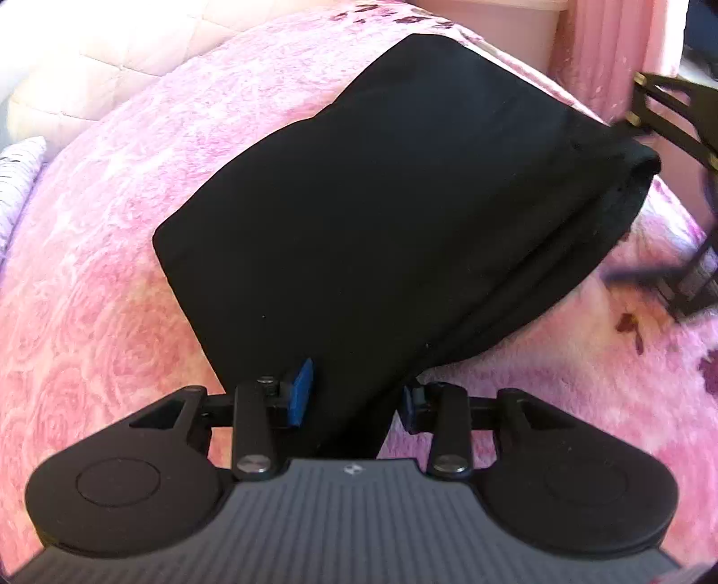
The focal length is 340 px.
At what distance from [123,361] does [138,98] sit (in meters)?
0.600

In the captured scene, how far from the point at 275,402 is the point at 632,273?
0.694 feet

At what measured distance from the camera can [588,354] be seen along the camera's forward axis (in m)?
0.146

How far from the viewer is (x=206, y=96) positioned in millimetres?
392

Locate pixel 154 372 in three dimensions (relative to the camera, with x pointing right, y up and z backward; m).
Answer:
(-0.141, -0.056, -0.197)

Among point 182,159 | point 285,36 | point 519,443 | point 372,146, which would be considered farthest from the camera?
point 285,36

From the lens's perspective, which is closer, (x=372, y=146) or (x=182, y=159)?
(x=372, y=146)

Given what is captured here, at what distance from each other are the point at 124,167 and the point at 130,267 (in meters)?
0.209

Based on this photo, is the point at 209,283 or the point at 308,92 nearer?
the point at 209,283

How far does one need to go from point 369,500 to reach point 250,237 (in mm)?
160

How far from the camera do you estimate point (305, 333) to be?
15.1 centimetres

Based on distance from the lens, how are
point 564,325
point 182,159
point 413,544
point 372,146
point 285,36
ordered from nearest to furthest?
point 413,544, point 564,325, point 372,146, point 182,159, point 285,36

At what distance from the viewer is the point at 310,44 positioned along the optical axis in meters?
0.396

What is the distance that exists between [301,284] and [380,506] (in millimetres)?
125

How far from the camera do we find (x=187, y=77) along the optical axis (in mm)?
463

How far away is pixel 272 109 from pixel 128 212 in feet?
0.646

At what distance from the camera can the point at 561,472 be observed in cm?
4.9

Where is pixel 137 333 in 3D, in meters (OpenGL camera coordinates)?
(-0.170, -0.032, -0.217)

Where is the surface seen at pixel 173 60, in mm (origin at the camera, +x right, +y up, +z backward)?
(-381, 481, -490)

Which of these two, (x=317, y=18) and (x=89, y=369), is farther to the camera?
(x=317, y=18)

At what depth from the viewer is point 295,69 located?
361 millimetres

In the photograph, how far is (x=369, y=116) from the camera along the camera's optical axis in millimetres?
203

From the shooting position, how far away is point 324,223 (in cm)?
17.4
